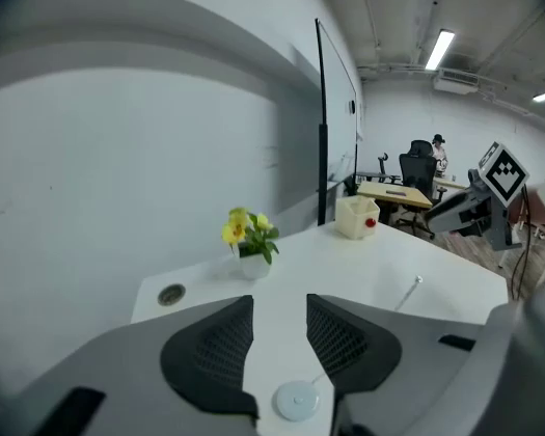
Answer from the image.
Question: Depth to the spot at (307,345), please. No need to be exact.
Answer: About 0.19 meters

Question: does the spot at (244,115) sit closer to the lens than the spot at (298,131) does
Return a boolean.
Answer: True

Question: Depth of the spot at (202,220) from the viewer? No need to be exact.
Answer: About 0.59 meters

Question: Tell me the distance from the viewpoint to the spot at (150,238). No need to be exact.
Answer: About 0.42 meters

Question: Report the point-to-point distance between the spot at (298,131) and the spot at (202,220). No need to be exact.
Answer: About 0.91 meters

Question: Can you tell if the spot at (392,222) is closer to the camera than the spot at (361,282)? Return a boolean.
Answer: False

Question: What distance is there between the spot at (244,115) and the spot at (361,282)? No need to be exact.
Answer: About 0.78 meters

Question: In three-dimensional space, how far apart are the spot at (307,345) and the spot at (150,238)? No need to be exact.
Answer: About 0.51 meters

